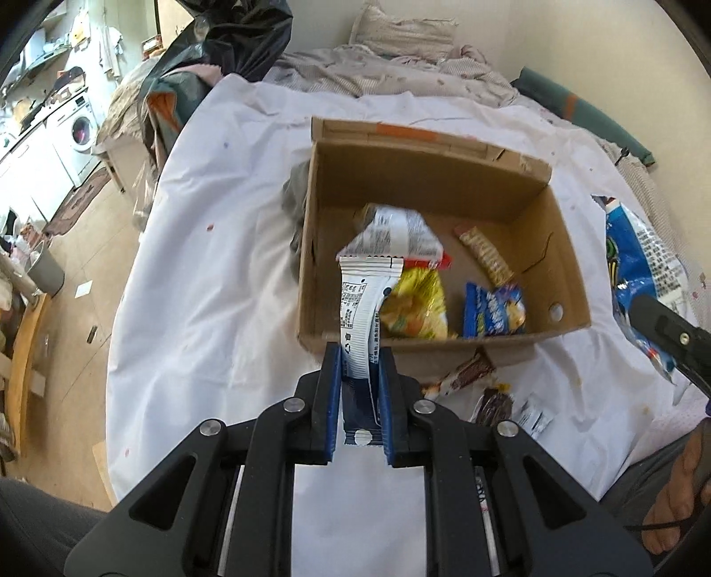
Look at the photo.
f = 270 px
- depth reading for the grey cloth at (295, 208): 0.346 metres
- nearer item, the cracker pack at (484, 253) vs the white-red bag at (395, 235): The white-red bag
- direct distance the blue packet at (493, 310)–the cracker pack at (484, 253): 0.091 metres
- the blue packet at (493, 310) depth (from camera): 0.253 metres
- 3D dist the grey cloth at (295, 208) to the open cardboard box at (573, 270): 0.348 metres
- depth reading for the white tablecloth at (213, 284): 0.293 metres
